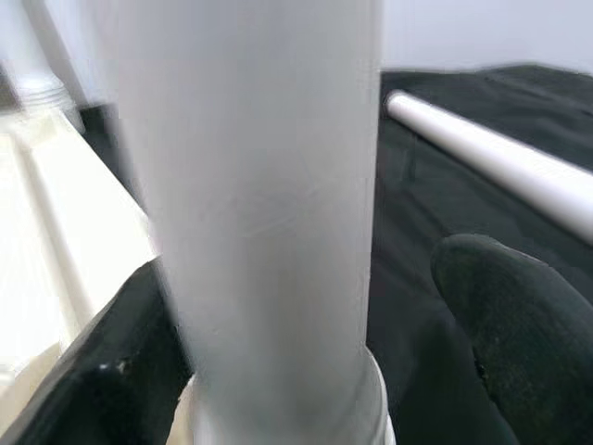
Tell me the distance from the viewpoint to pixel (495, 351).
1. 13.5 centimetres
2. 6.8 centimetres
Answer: 2
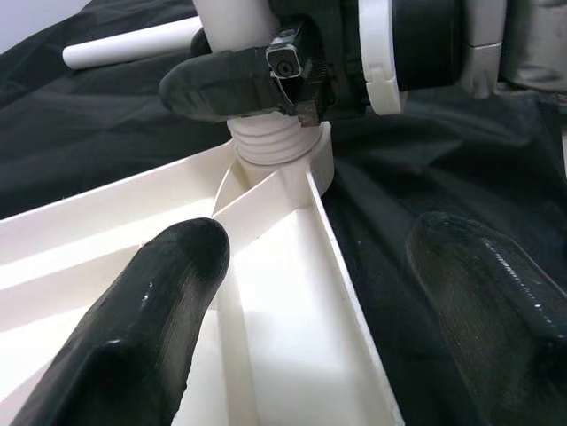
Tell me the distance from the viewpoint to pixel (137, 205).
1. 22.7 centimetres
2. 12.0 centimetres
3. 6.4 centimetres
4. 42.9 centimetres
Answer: 1
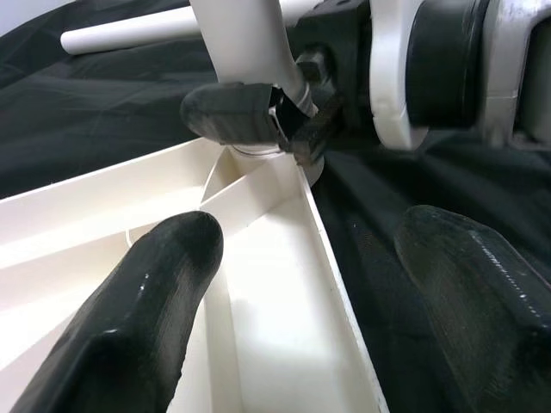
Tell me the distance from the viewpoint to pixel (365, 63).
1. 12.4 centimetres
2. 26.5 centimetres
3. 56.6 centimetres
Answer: 1
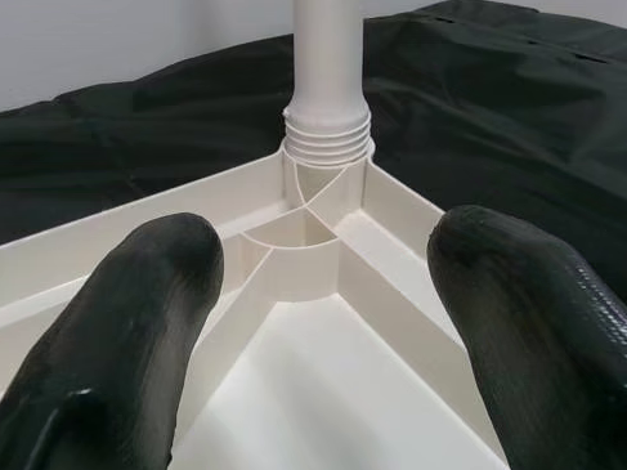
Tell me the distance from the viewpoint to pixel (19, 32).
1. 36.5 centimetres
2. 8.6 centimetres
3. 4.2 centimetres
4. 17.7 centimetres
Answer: 1
